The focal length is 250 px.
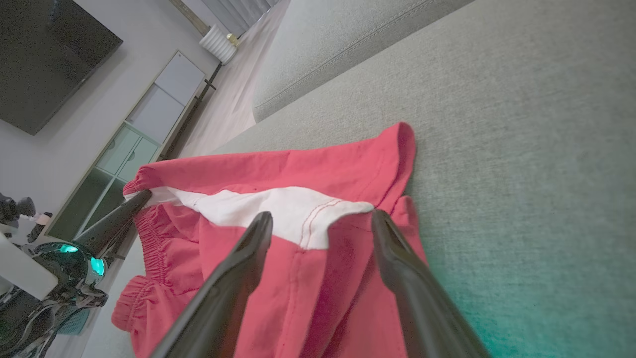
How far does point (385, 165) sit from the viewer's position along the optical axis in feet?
0.46

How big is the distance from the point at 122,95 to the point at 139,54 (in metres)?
0.53

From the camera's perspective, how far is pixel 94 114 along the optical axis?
6.611 feet

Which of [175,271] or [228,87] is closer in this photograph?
[175,271]

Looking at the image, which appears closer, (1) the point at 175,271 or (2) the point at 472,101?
(2) the point at 472,101

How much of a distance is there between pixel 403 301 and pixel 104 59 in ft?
10.11

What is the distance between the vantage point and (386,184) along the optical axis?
5.17 inches

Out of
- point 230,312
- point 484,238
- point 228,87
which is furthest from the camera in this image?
point 228,87

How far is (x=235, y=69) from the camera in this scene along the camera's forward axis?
257.3 cm

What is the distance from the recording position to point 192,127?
2.54 m

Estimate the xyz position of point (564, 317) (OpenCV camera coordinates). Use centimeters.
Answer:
(8.1, 3.9, 7.7)

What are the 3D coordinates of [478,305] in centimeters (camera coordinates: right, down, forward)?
(6.2, 4.1, 9.3)

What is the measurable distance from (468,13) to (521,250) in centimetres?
20.8

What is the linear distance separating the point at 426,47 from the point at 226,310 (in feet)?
0.78

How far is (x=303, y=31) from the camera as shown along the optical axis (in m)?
0.48

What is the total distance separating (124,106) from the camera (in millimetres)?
2206

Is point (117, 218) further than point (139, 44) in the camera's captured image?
No

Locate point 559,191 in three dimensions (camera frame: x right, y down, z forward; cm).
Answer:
(9.5, -0.3, 9.3)

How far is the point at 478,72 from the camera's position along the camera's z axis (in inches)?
5.82

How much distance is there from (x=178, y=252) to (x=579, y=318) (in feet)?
0.90

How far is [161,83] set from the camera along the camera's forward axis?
7.291 ft

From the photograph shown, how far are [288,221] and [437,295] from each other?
0.248 ft

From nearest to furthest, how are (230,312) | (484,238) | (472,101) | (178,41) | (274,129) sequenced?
1. (230,312)
2. (484,238)
3. (472,101)
4. (274,129)
5. (178,41)
